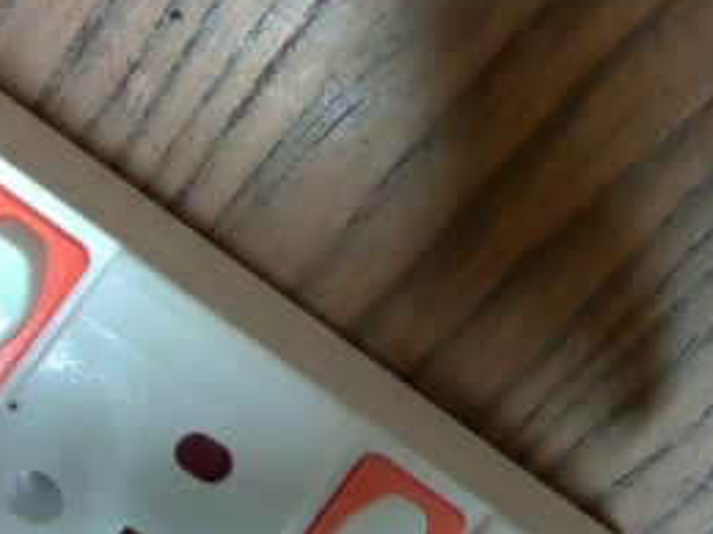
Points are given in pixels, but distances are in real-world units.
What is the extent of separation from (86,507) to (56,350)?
0.020 meters

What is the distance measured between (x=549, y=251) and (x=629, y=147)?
17mm

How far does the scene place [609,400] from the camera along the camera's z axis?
12.2 centimetres

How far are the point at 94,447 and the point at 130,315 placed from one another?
0.016 m

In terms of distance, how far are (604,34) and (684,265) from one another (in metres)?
0.032

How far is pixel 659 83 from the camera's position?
11.0cm

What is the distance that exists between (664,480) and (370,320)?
4.8cm

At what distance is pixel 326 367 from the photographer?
111mm

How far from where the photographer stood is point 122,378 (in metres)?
0.103

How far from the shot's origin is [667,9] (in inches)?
4.22

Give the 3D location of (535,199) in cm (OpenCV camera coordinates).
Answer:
(2.3, -0.9, 11.5)

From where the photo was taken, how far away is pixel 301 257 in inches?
4.76

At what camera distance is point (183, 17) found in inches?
4.47

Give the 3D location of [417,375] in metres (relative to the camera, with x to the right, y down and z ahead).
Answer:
(0.009, 0.015, 0.124)

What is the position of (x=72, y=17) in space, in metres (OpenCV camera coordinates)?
(-0.036, -0.031, 0.115)

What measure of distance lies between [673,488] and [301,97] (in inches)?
2.96

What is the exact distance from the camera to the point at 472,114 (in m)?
0.113

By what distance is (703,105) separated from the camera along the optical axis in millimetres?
110
